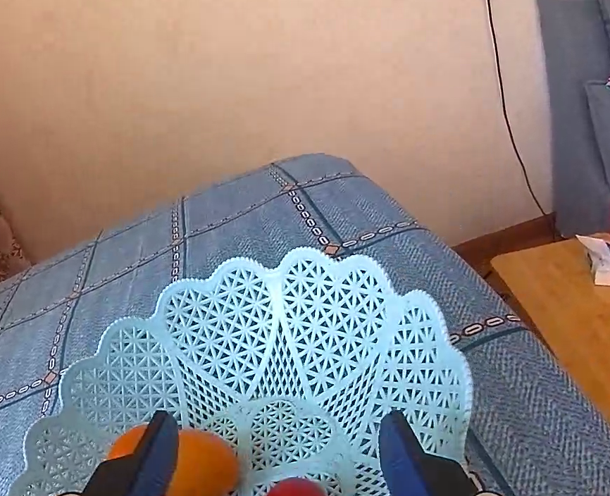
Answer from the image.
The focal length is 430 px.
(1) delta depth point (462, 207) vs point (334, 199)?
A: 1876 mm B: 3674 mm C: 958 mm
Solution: C
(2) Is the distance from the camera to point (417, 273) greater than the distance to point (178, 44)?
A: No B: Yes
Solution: A
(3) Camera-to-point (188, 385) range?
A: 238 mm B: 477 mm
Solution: A
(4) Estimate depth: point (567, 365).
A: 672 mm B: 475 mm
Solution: A
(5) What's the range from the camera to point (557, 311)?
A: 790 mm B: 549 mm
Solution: A
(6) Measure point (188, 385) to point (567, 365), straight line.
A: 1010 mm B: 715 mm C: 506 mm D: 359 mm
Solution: B
